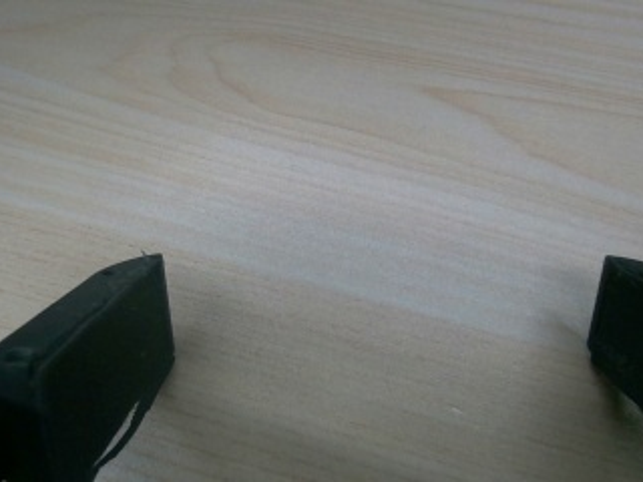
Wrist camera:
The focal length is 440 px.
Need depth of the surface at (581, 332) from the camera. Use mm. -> ~96 mm
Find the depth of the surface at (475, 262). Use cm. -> ~10.5 cm
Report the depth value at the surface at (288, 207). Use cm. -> ~11.4 cm
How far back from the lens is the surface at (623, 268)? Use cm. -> ~7.3 cm
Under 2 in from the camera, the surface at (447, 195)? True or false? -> false
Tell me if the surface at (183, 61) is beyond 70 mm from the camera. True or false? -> true
